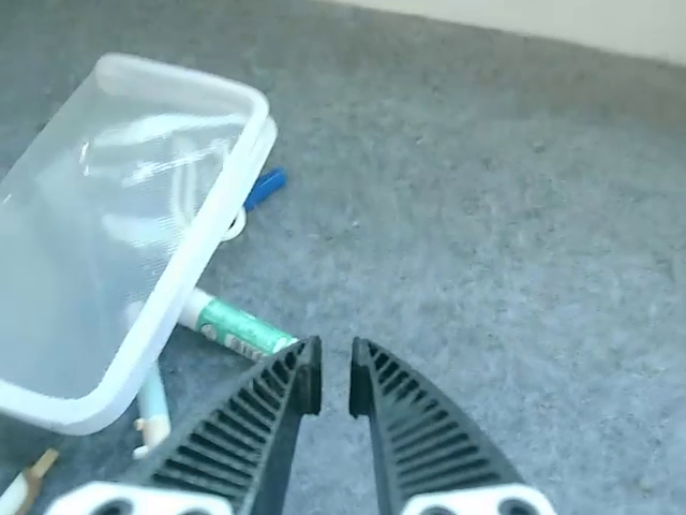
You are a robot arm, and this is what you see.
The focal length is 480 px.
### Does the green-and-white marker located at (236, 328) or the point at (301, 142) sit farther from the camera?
the point at (301, 142)

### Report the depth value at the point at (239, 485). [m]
0.080 m

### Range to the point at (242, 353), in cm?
24.1 cm

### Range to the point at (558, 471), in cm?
23.8 cm

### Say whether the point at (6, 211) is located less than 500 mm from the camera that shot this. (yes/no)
yes

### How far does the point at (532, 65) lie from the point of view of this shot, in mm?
409 mm

